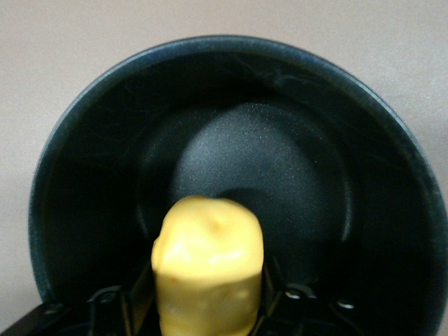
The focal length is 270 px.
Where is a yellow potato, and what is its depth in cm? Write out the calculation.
Position in the image: (208, 260)
Edge pixels: (151, 265), (262, 265)
Apparent size = 262 - 151 = 111 px
Real size ≈ 5.6 cm
Distance = focal length · real size / apparent size = 270 · 5.6 / 111 = 13.6 cm
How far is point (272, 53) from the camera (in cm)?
9.5
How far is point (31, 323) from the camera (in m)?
0.10
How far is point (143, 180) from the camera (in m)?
0.19
